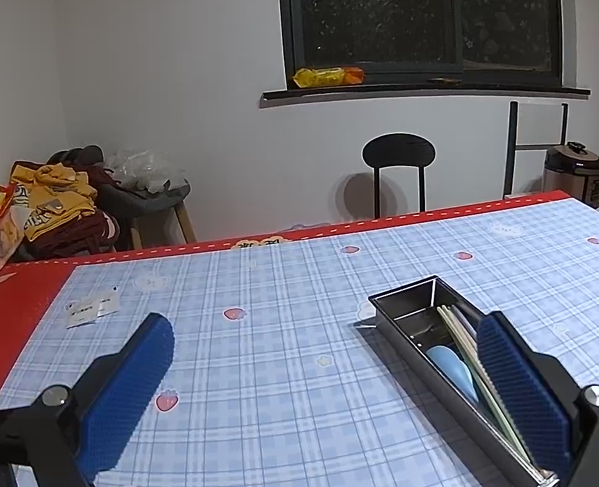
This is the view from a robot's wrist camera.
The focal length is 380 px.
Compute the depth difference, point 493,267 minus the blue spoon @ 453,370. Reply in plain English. Taking the blue spoon @ 453,370 as the reference, point 493,267 is farther away by 192 millimetres.
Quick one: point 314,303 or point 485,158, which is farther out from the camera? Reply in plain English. Depth comparison of point 485,158 and point 314,303: the farther is point 485,158.
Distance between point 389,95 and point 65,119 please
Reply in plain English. The distance of point 389,95 from point 65,119 is about 1222 millimetres.
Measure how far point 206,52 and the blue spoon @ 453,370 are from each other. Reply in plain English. From point 206,52 to the blue spoon @ 453,370 it is 1230 millimetres.
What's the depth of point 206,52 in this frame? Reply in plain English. In camera coordinates, point 206,52 has a depth of 1160 millimetres.
